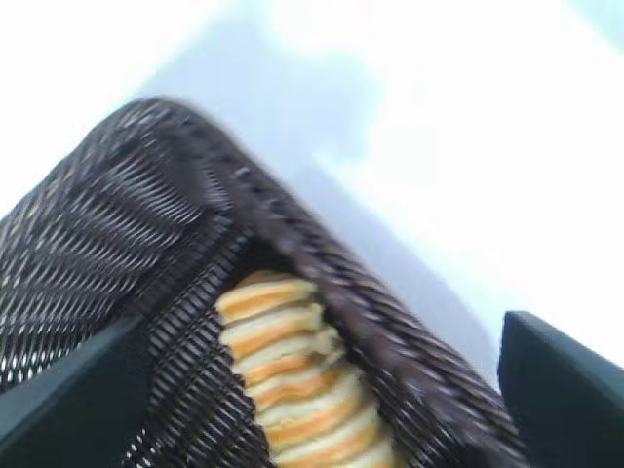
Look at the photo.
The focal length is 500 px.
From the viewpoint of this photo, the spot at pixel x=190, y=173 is 10 in away.
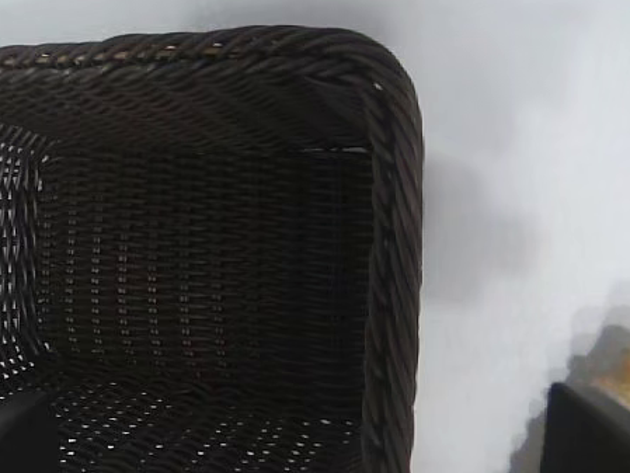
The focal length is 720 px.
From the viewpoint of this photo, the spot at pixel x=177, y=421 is 14 in away.
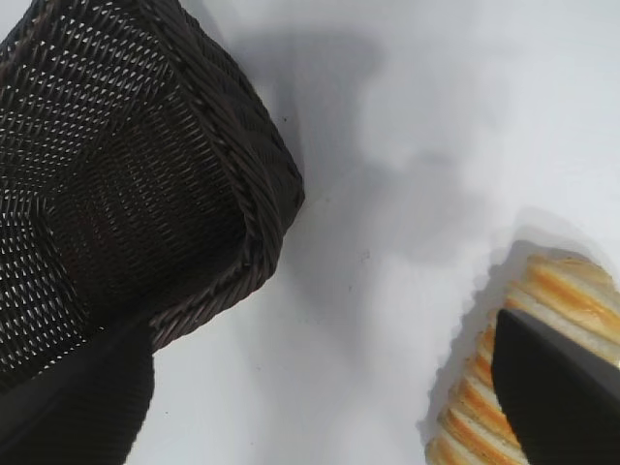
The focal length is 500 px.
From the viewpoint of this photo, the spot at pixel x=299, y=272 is 14 in away.
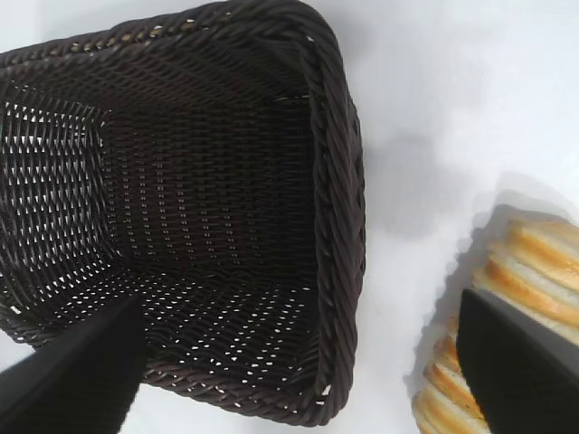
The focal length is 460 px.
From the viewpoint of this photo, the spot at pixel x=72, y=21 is 17 in away.
